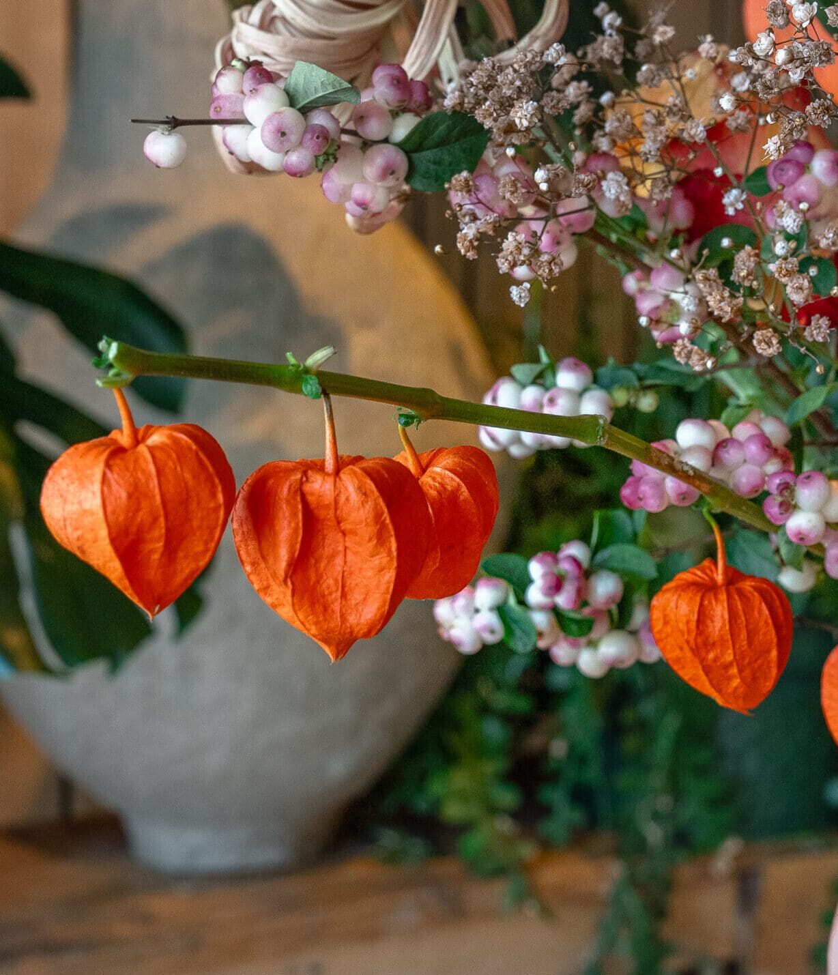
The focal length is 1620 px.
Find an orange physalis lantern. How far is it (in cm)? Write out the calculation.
Pixel: (331, 541)
Opposite edges: (324, 395), (353, 643)
Span in the image = sqrt((353 - 324)^2 + (643 - 395)^2) = 250 px
Physical span ≈ 5.5 cm
Depth = focal length * physical span / span in the image = 1620 * 5.5 / 250 = 35.6 cm
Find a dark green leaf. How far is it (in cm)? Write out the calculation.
Pixel: (443, 149)
Opposite edges: (407, 177), (478, 122)
Span in the image = sqrt((478 - 407)^2 + (177 - 122)^2) = 90 px
Physical span ≈ 2.4 cm
Depth = focal length * physical span / span in the image = 1620 * 2.4 / 90 = 43.2 cm
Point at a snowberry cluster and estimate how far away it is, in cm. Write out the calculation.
Pixel: (316, 138)
Opposite edges: (152, 132), (406, 155)
Span in the image = sqrt((406 - 152)^2 + (155 - 132)^2) = 255 px
Physical span ≈ 6.8 cm
Depth = focal length * physical span / span in the image = 1620 * 6.8 / 255 = 43.2 cm
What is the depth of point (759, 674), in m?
0.426
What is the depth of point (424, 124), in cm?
43.3
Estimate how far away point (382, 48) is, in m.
0.489
